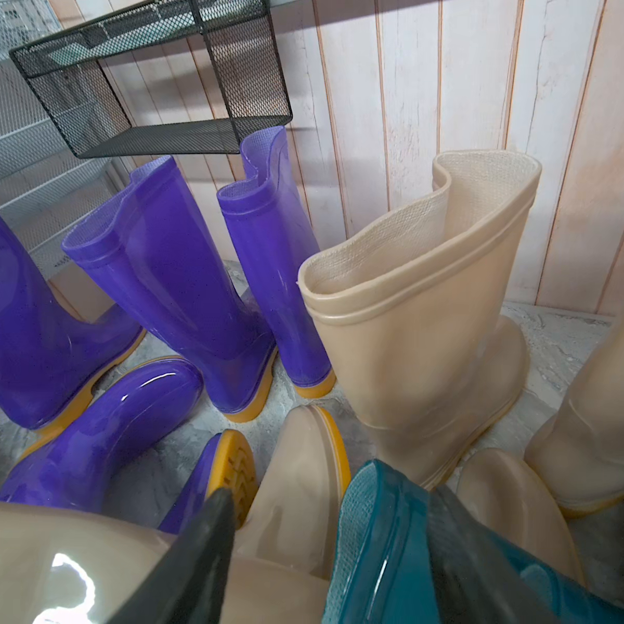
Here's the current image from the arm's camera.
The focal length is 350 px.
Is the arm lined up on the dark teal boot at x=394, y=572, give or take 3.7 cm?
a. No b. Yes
a.

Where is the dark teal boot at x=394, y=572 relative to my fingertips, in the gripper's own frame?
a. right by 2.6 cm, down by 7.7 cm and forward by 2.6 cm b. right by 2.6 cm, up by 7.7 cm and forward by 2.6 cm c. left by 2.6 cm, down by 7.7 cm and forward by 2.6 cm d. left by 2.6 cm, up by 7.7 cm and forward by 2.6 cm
a.

